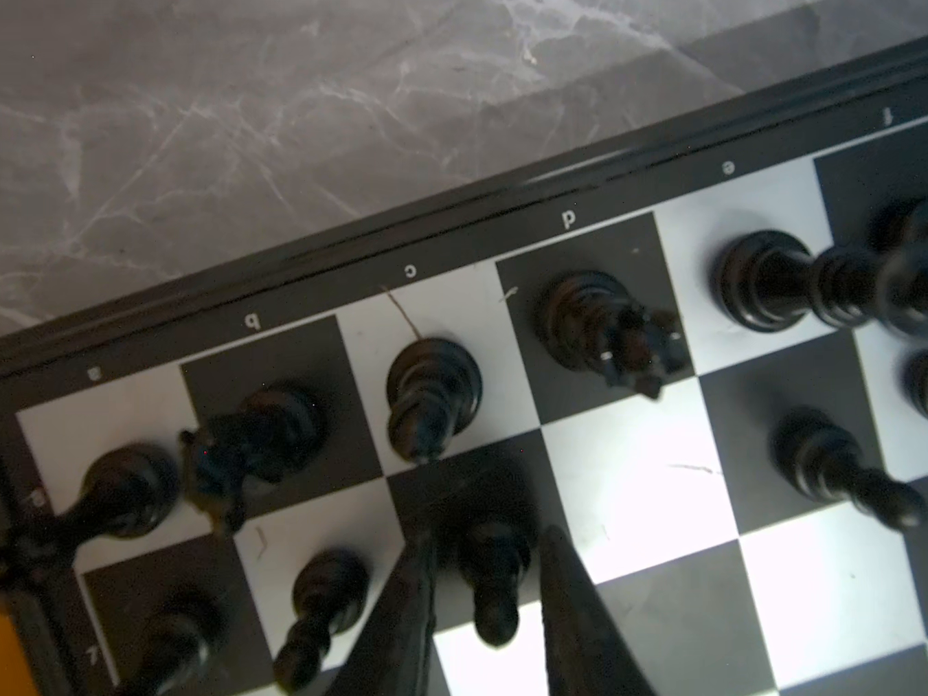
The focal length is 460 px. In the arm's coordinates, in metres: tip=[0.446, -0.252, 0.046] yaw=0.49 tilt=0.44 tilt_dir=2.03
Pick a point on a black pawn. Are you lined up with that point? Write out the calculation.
Black pawn: pixel (490, 575)
Spot straight below the gripper: (484, 558)
Error right in the picture: about 0.001 m
Error up in the picture: about 0.000 m
Picture right, in the arm's axes = (cos(yaw), sin(yaw)) = (cos(0.49), sin(0.49)) = (0.882, 0.471)
Picture up, in the arm's axes = (-sin(yaw), cos(yaw)) = (-0.471, 0.882)
Move = error right * picture right + error up * picture up = 0.001 * (0.882, 0.471) + 0.000 * (-0.471, 0.882) = (0.001, 0.000) m
New position = tip + move = (0.446, -0.252) + (0.001, 0.000) = (0.447, -0.252) m
Distance to move = sqrt(0.001^2 + 0.000^2) = 0.001 m
Lined up (within 0.02 m)? 0.001 < 0.02, so yes
